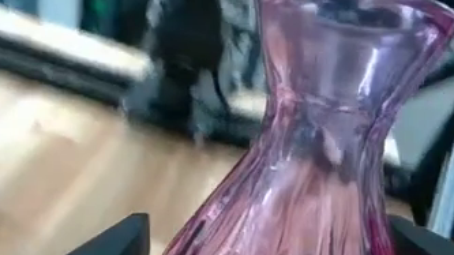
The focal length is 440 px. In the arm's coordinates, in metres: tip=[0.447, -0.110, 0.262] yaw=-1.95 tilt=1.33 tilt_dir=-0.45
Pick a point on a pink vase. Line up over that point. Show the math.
Pink vase: at (296, 224)
Spot straight below the gripper: (271, 236)
Offset right in the image ~ -0.002 m
Offset up in the image ~ -0.015 m, after correcting for the viewing angle (in raw pixels, the point is above the landing spot)
Image right, in the arm's axes = (cos(yaw), sin(yaw)) = (cos(-1.95), sin(-1.95)) = (-0.370, -0.929)
Image up, in the arm's axes = (-sin(yaw), cos(yaw)) = (0.929, -0.370)
Move = offset right * image right + offset up * image up = -0.002 * (-0.370, -0.929) + (-0.015) * (0.929, -0.370) = (-0.013, 0.007) m
Target = tip + move = (0.447, -0.110) + (-0.013, 0.007) = (0.434, -0.103) m
Distance to move = sqrt((-0.013)**2 + 0.007**2) = 0.015 m
Lined up before moving (within 0.02 m)? 0.015 < 0.02, so yes
